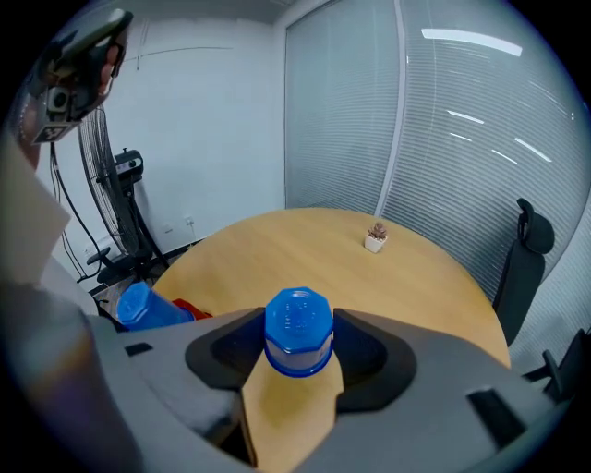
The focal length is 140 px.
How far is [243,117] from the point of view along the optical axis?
1016 millimetres

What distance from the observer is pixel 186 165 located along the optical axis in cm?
101.9

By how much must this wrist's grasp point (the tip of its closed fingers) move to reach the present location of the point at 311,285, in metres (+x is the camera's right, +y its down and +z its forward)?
(0.037, 0.051, 0.184)

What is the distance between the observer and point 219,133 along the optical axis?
1005mm

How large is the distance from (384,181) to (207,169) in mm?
1491

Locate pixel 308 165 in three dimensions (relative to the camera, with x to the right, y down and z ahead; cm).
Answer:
(10.1, -64.3, 115.6)

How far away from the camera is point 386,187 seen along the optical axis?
729 millimetres

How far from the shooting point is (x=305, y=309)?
0.09m

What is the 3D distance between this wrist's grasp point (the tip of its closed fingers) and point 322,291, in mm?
193

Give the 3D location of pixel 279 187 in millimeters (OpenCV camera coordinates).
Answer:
(-213, -595, 1564)

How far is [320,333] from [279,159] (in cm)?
160.4

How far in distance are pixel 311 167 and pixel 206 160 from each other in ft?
3.27

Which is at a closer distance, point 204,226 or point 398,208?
point 398,208

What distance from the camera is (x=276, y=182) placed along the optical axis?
4.975 feet

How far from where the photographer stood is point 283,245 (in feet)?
1.31

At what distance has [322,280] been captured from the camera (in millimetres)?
303

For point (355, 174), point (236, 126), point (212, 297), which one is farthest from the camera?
point (236, 126)

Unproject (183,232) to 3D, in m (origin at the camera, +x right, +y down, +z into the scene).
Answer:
(-1.293, -0.063, 1.317)

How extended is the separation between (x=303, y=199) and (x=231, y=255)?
1.15 m

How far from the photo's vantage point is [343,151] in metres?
0.86

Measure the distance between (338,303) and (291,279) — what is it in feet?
0.37

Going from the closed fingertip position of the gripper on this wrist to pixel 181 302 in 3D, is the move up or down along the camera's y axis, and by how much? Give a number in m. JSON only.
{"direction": "down", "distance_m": 0.041}

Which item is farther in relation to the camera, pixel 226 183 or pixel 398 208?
pixel 226 183

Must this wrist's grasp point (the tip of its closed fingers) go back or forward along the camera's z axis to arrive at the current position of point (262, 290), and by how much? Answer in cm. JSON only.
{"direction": "forward", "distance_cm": 16.9}

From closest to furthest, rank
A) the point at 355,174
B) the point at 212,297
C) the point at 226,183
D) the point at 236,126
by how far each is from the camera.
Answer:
the point at 212,297 < the point at 355,174 < the point at 236,126 < the point at 226,183

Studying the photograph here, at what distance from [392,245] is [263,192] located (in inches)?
56.05

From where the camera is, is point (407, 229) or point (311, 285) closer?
point (311, 285)
